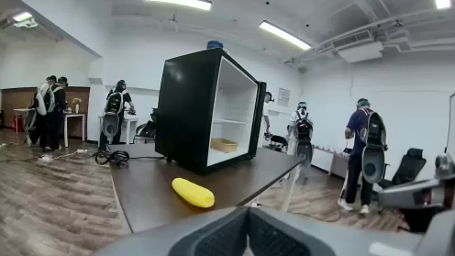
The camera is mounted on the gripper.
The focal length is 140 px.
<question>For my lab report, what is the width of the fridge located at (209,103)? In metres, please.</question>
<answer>That'd be about 0.591 m.</answer>
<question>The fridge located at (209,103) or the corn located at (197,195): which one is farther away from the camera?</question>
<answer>The more distant is the fridge.</answer>
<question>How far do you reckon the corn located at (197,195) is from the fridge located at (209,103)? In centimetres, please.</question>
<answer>Close to 31.8 cm.</answer>
